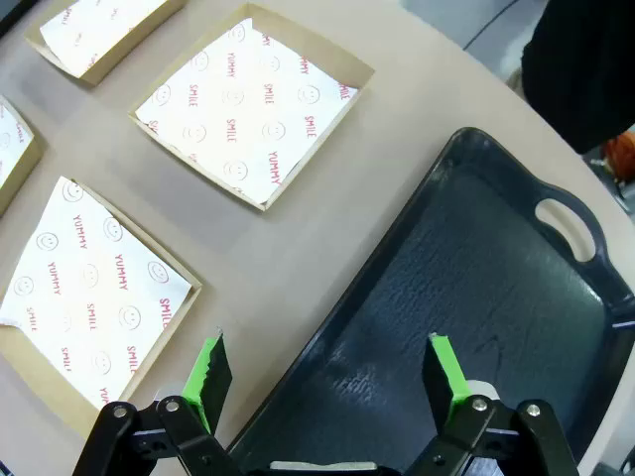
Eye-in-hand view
Q: Give the depth of pixel <408, 409> relative to the camera. [inches] Return JSON.
A: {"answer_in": 9.5}
Q: how far apart pixel <491, 278> and pixel <391, 259>
[inches] Return JSON.
A: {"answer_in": 3.5}
Q: Along the viewing direction, how far away is pixel <459, 297>? [inches] Return JSON.
A: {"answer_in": 10.3}
Q: Can you tell how far pixel <553, 210> is from the camera? [inches] Return JSON.
A: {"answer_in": 11.3}
Q: For this image, is pixel <391, 259> less than 20 inches away from the camera? Return JSON.
A: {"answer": true}
Q: Is pixel <412, 75> out past 20 inches from the camera? Return JSON.
A: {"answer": false}
Q: Tell me the distance between the camera and pixel <491, 278>. [inches] Return JSON.
A: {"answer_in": 10.5}
